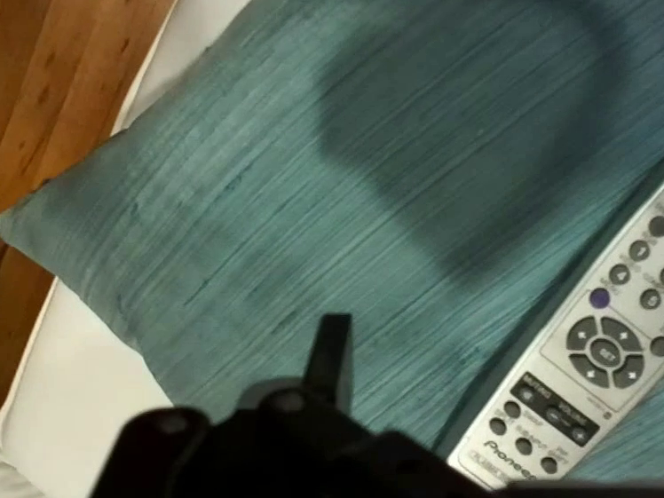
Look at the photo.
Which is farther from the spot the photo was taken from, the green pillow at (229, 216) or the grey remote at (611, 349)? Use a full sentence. Between the green pillow at (229, 216) and the grey remote at (611, 349), the greater distance from the camera belongs to the green pillow.
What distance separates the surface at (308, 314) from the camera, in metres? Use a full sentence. Looking through the camera, the surface at (308, 314) is about 0.258 metres away.
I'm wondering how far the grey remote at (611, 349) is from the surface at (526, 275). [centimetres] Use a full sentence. The real-world distance between the surface at (526, 275) and the grey remote at (611, 349) is approximately 4.0 centimetres.
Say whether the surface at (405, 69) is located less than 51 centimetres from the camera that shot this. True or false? true
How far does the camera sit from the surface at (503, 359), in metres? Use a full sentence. The surface at (503, 359) has a depth from the camera of 0.237 metres.
